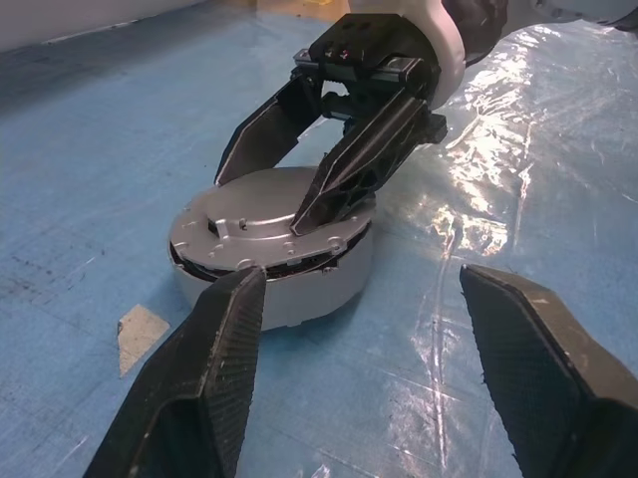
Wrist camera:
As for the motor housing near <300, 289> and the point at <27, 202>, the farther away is the point at <27, 202>.
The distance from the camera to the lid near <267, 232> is 15 centimeters.
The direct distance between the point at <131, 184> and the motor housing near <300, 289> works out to 18 centimeters.
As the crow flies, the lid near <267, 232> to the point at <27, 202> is 20 centimeters.
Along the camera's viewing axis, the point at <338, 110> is 21 centimeters out.
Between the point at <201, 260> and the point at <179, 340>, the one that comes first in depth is the point at <179, 340>.
